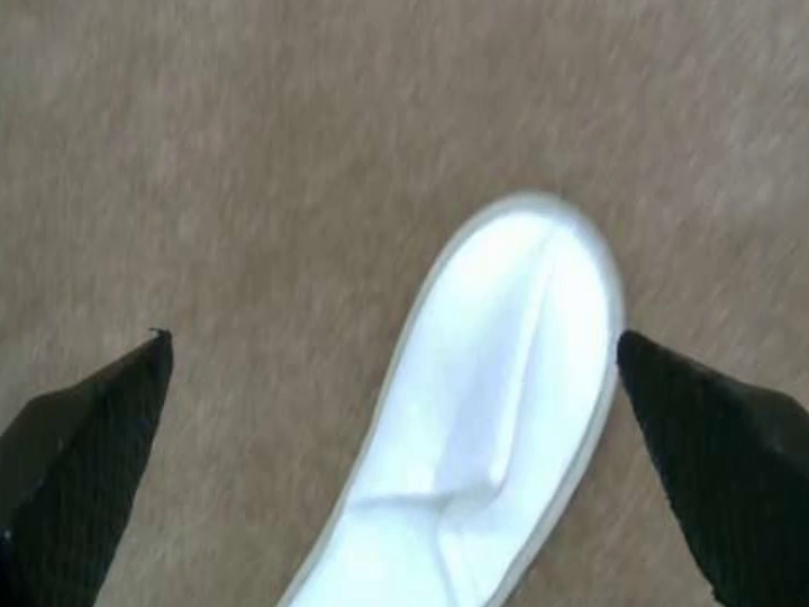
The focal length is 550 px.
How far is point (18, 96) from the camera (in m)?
0.57
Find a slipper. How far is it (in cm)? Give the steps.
Location: (466, 456)
Edge pixels: (366, 436), (555, 524)
Apparent size = sqrt((555 - 366)^2 + (524 - 436)^2) = 208 px
True size ≈ 12.3 cm
Depth = focal length * true size / apparent size = 550 * 12.3 / 208 = 32.5 cm
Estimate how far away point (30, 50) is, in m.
0.57
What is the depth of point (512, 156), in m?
0.38
